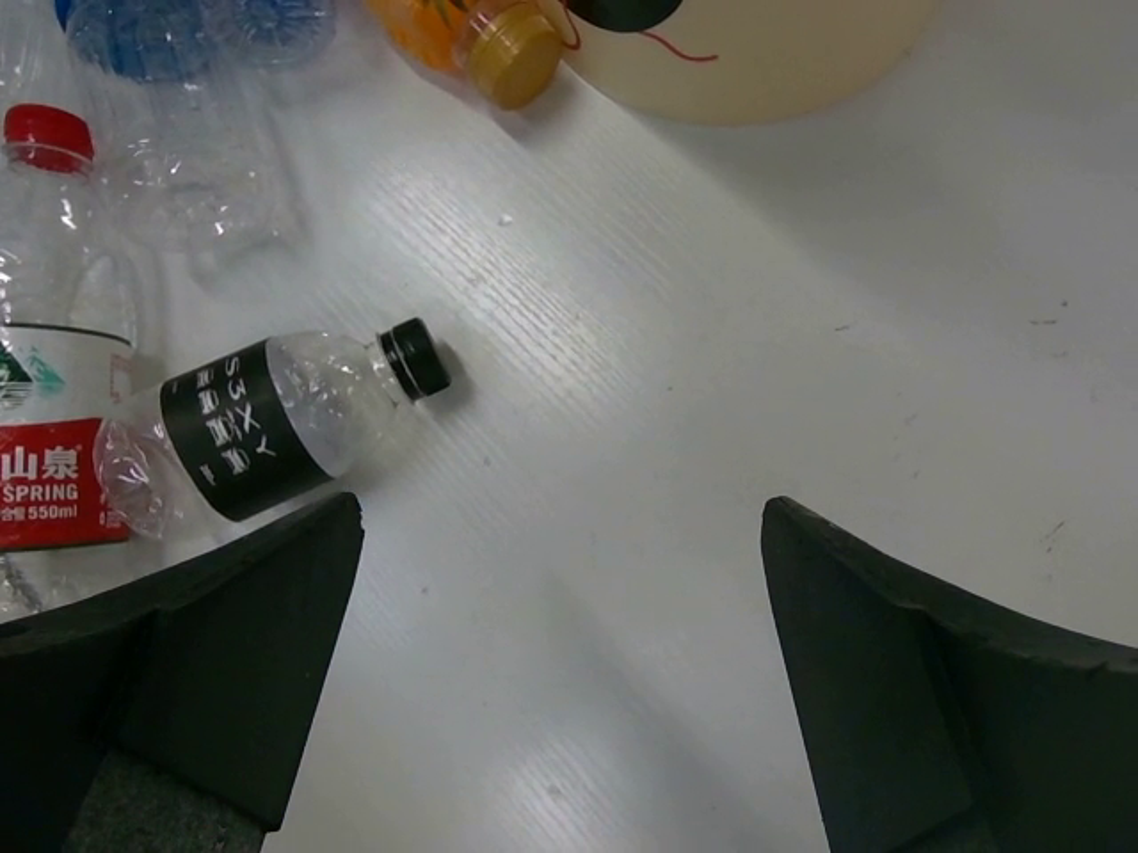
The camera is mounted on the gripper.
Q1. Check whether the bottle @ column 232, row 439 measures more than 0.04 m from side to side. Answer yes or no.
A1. yes

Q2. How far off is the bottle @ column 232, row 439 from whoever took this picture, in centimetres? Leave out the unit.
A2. 25.5

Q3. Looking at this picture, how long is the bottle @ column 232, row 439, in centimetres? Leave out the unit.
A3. 13.2

